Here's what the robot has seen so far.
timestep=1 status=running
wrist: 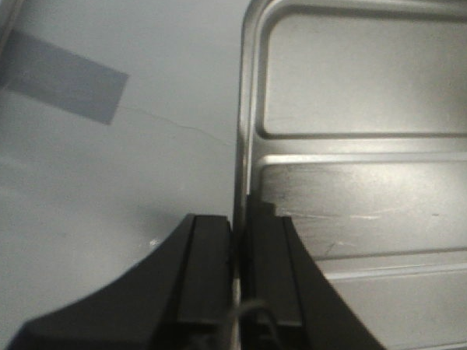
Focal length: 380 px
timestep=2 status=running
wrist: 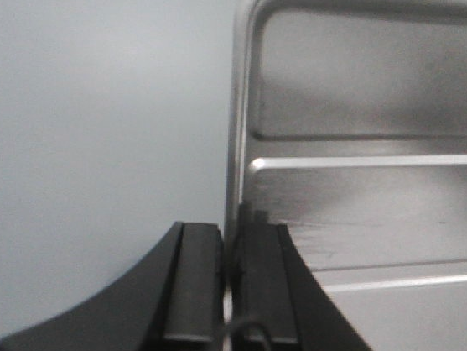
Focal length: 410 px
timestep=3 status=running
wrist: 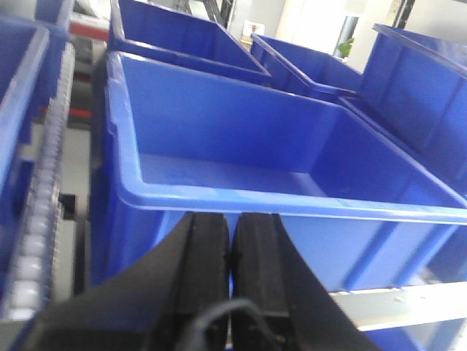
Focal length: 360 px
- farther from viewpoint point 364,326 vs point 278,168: point 278,168
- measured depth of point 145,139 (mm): 639
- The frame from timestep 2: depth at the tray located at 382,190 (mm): 148
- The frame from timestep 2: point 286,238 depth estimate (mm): 108
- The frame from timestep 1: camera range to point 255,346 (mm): 79
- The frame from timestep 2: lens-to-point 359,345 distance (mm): 71
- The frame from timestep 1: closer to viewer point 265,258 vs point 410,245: point 265,258
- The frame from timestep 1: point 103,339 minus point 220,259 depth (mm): -38
